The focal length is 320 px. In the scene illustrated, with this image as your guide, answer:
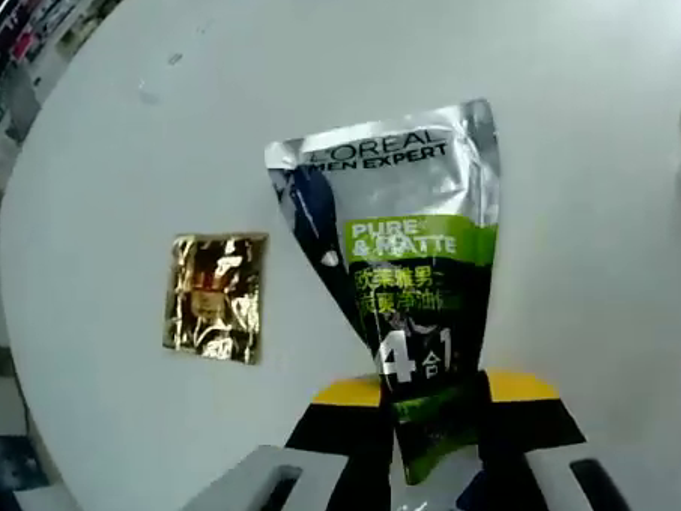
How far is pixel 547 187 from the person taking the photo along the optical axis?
0.124 m

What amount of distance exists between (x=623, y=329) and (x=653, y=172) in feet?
0.307

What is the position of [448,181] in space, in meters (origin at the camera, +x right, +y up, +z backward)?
(0.044, 0.031, -0.124)

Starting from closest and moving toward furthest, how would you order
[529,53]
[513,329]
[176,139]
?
[513,329], [529,53], [176,139]

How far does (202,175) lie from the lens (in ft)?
0.582

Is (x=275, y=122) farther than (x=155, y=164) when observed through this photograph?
No

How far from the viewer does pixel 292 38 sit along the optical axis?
0.188m

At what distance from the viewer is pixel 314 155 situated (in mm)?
149

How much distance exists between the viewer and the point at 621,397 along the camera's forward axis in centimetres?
9.4

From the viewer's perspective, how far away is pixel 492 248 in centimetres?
12.2

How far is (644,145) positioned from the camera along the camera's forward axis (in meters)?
0.111

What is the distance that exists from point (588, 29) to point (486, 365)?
242mm

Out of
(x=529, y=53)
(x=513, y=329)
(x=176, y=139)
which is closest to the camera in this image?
(x=513, y=329)

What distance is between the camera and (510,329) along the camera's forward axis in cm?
11.7

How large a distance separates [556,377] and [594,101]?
15.6 cm

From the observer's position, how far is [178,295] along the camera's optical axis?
6.47 inches

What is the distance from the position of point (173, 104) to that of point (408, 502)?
29.3 centimetres

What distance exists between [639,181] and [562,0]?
17.0 centimetres

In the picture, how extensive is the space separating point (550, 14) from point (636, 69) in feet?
0.251

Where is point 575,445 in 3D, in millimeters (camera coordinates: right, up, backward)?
(53, -49, -52)

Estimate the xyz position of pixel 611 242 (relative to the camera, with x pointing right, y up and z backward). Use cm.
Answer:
(12.5, 0.5, -11.0)

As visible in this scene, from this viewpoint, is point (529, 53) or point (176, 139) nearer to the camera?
point (529, 53)

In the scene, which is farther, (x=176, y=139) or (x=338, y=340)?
(x=176, y=139)
